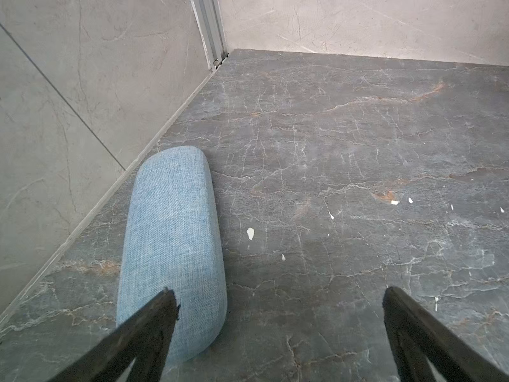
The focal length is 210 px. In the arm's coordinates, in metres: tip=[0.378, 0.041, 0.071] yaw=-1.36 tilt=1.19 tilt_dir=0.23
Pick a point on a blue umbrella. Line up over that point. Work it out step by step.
Blue umbrella: pixel (173, 231)
Spot straight below the gripper: (283, 328)
Error right in the picture ≈ -0.074 m
Error up in the picture ≈ 0.047 m
Picture right, in the arm's axes = (cos(yaw), sin(yaw)) = (cos(-1.36), sin(-1.36)) = (0.209, -0.978)
Picture up, in the arm's axes = (-sin(yaw), cos(yaw)) = (0.978, 0.209)
Move = error right × picture right + error up × picture up = -0.074 × (0.209, -0.978) + 0.047 × (0.978, 0.209) = (0.030, 0.082) m
Goal = tip + move = (0.378, 0.041) + (0.030, 0.082) = (0.408, 0.123) m
Length of the move = √(0.030² + 0.082²) = 0.087 m
Already lined up (within 0.02 m)? 0.087 ≥ 0.02, so no
